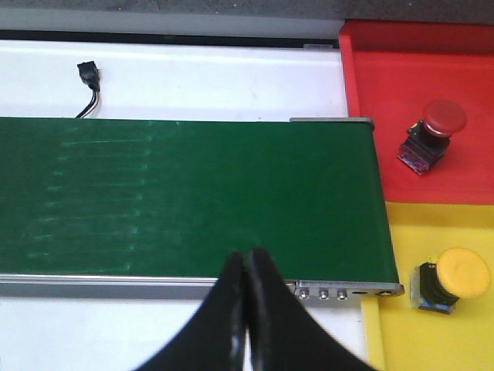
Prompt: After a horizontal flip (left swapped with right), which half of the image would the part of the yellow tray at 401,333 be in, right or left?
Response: left

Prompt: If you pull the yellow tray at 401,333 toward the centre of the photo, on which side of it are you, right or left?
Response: left

